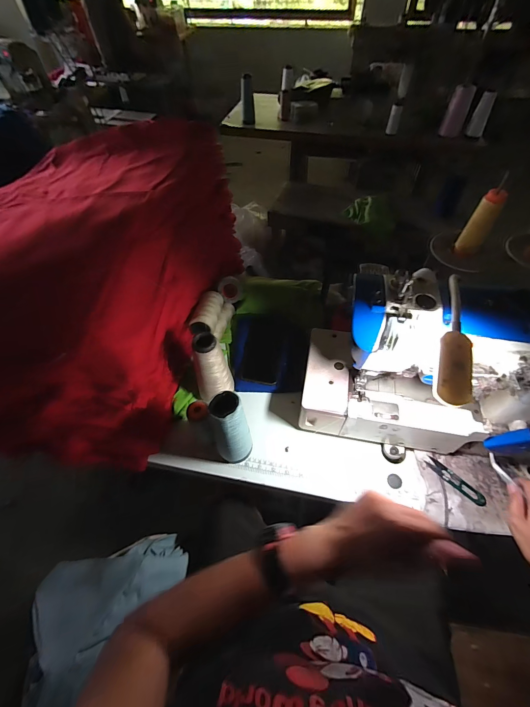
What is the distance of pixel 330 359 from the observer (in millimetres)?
584

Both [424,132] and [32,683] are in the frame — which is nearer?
[32,683]

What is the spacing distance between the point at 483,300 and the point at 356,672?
15.75 inches

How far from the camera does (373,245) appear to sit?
185.8 centimetres

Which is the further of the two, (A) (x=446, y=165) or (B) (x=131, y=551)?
(A) (x=446, y=165)

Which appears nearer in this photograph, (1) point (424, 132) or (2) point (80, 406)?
(2) point (80, 406)

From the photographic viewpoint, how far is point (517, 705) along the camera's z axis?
51.2cm

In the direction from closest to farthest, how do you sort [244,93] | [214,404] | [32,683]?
[214,404] → [32,683] → [244,93]

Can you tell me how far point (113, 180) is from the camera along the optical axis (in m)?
0.61

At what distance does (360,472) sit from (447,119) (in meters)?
1.60

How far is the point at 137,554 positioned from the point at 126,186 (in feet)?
2.32

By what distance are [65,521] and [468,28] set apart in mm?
2770

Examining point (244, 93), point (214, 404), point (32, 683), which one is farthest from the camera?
point (244, 93)

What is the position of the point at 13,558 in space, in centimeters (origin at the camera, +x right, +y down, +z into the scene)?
(-101.5, 82.8, 124.5)

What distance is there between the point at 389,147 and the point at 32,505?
239.1 centimetres

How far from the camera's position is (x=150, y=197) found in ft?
1.72

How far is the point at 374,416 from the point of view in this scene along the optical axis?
0.51m

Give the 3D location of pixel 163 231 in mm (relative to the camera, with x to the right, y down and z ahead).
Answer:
(-178, -214, 541)

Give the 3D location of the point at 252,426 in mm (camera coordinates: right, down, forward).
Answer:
(-24, 145, 614)

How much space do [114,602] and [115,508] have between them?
2.143 ft

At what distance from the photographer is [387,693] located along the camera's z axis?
0.835ft

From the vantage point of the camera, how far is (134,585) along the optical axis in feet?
1.85

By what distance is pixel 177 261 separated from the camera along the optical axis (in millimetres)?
589
